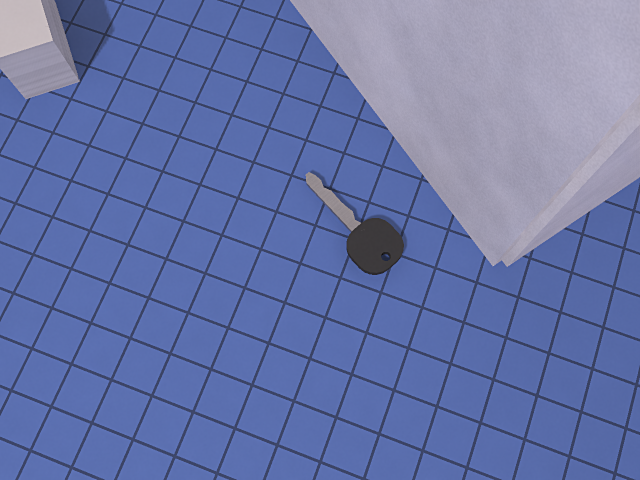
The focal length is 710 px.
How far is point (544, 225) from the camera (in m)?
0.246
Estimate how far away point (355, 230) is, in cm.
29.9
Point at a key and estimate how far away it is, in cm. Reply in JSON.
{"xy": [363, 234], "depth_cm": 29.9}
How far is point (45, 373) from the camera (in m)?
0.287
